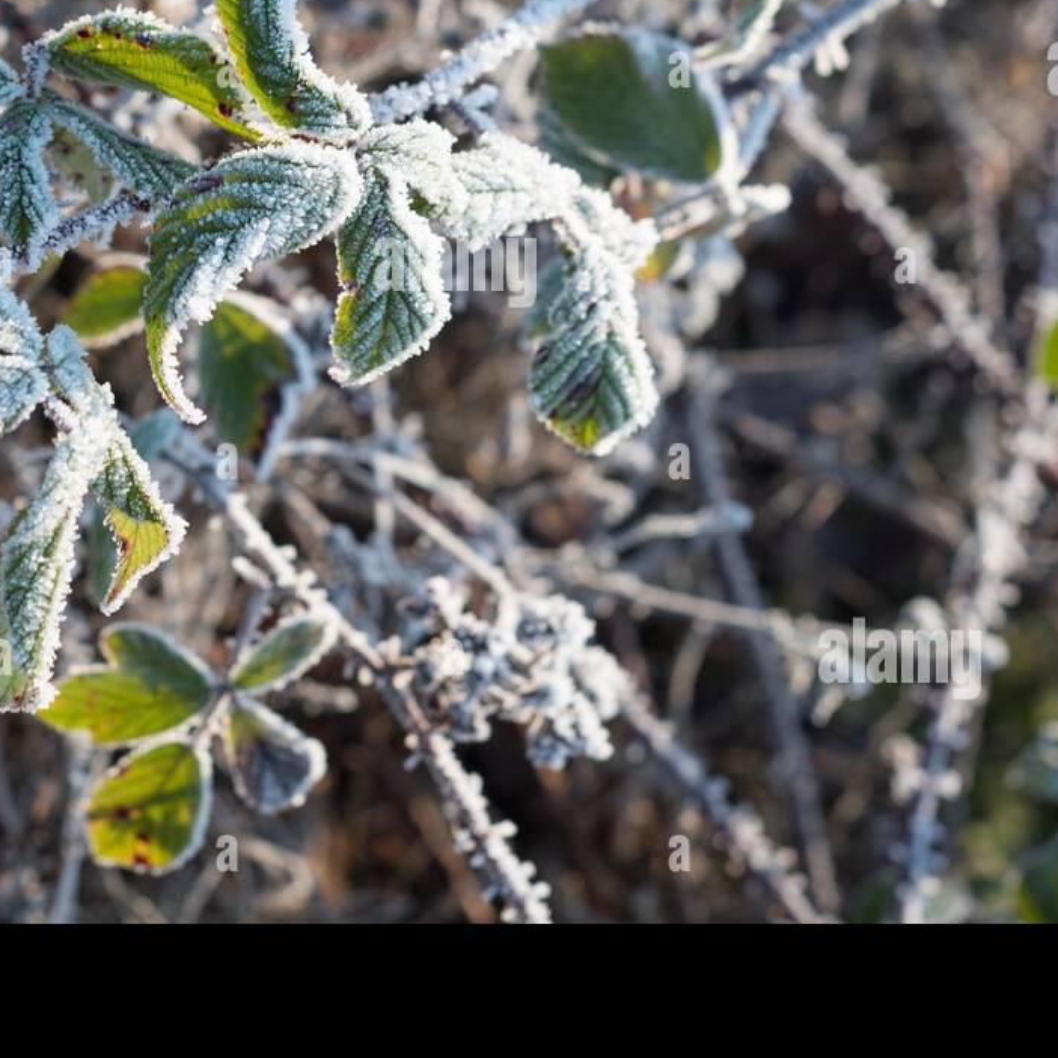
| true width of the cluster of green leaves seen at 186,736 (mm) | 46 |
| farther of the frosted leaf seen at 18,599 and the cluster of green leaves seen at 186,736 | cluster of green leaves |
